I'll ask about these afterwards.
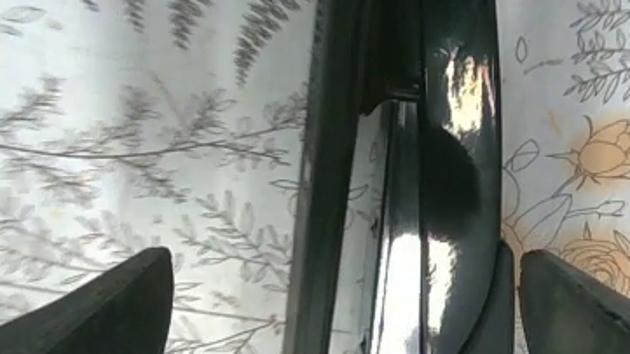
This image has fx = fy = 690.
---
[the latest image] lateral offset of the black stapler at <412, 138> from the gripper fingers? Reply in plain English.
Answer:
I need to move sideways to line up with the black stapler at <412, 138>, and the move is 1.6cm right.
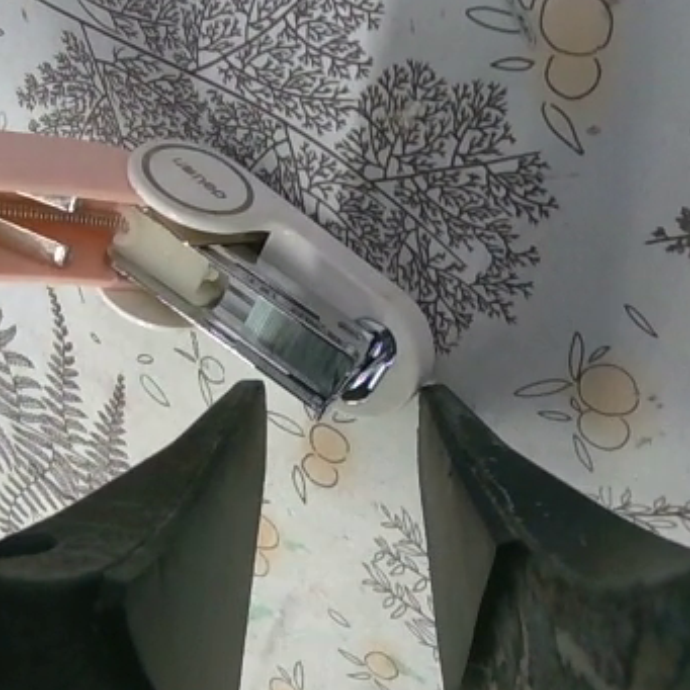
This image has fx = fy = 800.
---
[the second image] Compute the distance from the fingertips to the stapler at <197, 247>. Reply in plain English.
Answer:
The separation between the fingertips and the stapler at <197, 247> measures 3.9cm.
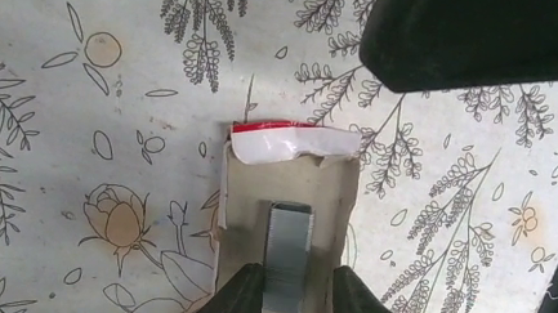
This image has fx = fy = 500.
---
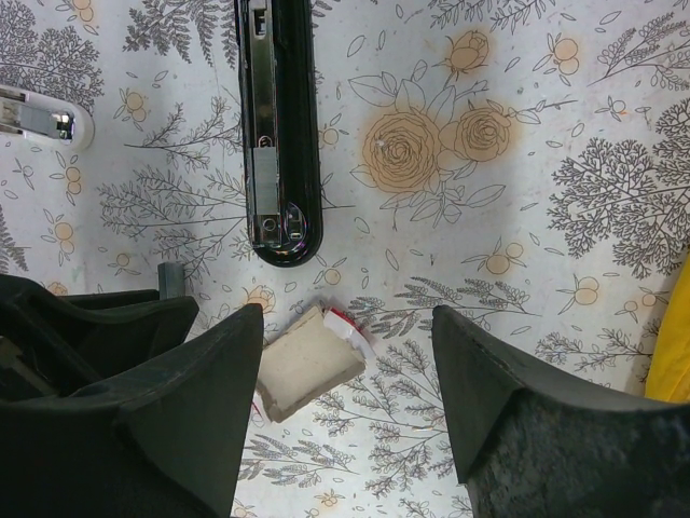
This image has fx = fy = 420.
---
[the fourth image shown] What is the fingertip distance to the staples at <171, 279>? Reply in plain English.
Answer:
The straight-line distance between the gripper tips and the staples at <171, 279> is 14.8cm.
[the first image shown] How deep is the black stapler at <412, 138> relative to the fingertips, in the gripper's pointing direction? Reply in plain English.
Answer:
Measured along the approach axis, the fingertips are short of the black stapler at <412, 138> by 2.9cm.
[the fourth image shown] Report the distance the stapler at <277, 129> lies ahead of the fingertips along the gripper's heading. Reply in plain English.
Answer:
Measured along the approach axis, the fingertips are short of the stapler at <277, 129> by 9.4cm.
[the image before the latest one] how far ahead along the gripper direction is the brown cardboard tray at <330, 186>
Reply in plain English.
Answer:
Ignoring sideways offset, the brown cardboard tray at <330, 186> is ahead of the fingertips along the approach axis by 2.5cm.
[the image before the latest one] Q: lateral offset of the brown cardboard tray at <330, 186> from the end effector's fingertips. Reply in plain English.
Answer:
Compared with the fingertips, the brown cardboard tray at <330, 186> sits off to the side by 1.1cm right.
